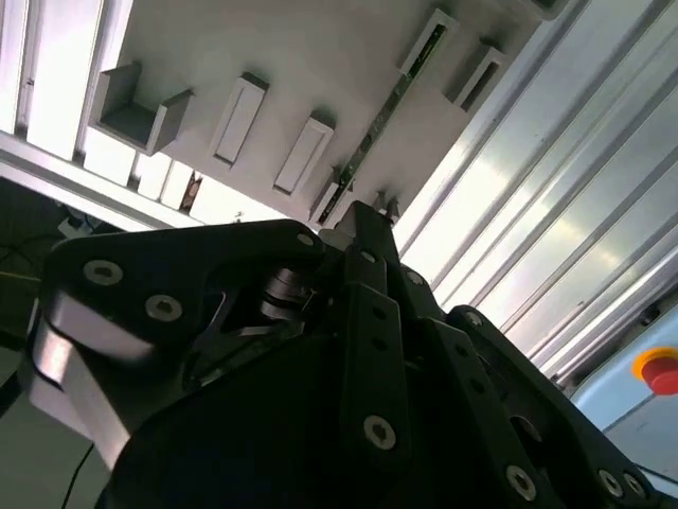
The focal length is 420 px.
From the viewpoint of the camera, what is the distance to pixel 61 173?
0.301m

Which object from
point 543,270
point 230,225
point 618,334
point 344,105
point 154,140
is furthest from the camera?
point 618,334

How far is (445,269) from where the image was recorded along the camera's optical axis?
0.333m

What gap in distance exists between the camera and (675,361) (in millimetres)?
313

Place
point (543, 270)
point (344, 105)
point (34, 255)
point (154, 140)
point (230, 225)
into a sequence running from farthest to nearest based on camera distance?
point (34, 255) → point (543, 270) → point (344, 105) → point (154, 140) → point (230, 225)

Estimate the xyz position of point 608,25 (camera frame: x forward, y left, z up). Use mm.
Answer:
(240, -157, 130)

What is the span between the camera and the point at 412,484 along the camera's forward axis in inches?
2.68

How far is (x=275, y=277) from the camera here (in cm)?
11.0

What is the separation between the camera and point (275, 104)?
0.263 meters

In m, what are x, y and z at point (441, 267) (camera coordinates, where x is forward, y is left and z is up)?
(0.332, -0.082, -0.013)

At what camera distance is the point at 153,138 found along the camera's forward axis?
0.238 metres

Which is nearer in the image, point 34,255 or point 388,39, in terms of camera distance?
point 388,39

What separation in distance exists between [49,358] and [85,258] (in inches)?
0.77

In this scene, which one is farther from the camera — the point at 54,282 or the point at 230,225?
the point at 230,225

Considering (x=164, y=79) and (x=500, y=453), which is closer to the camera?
(x=500, y=453)

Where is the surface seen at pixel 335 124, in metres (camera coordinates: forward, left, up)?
(0.268, 0.001, 0.081)

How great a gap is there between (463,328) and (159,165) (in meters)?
0.253

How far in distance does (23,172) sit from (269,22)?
0.211 m

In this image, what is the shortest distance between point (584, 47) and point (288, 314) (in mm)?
250

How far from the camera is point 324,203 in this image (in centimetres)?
27.3

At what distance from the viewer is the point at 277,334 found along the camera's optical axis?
0.358 ft

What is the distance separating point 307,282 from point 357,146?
0.180m

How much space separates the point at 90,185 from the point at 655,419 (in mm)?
503
